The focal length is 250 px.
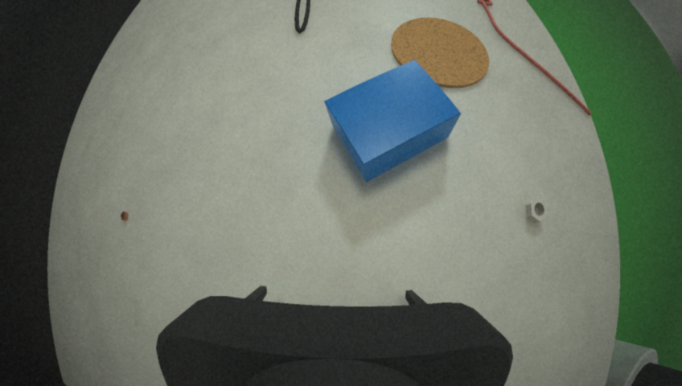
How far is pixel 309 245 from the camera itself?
6.84 inches

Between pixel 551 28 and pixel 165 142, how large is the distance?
2123 millimetres

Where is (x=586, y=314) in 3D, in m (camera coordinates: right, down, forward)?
(0.211, 0.104, 0.124)

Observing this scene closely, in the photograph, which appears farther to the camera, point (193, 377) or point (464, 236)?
point (464, 236)

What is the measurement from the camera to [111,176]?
0.227 m

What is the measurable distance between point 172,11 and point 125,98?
0.207m

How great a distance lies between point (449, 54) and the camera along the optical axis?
0.194m

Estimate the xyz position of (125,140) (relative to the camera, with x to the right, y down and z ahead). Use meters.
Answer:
(-0.280, -0.068, 0.237)

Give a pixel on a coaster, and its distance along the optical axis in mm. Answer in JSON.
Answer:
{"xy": [441, 51], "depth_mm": 196}

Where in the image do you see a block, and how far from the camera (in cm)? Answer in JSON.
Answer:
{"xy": [392, 118], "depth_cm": 14.9}

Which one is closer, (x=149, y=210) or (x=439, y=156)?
(x=439, y=156)

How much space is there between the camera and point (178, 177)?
8.10 inches

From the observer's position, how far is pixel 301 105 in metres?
0.203

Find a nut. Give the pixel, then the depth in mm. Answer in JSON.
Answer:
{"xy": [540, 210], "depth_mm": 151}

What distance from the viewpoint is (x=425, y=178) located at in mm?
174

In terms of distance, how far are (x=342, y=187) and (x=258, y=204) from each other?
6.6 centimetres

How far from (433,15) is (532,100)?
0.138 meters

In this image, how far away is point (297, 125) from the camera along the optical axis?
0.199 metres

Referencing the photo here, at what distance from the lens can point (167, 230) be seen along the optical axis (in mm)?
194

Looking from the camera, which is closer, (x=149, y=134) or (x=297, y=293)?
(x=297, y=293)
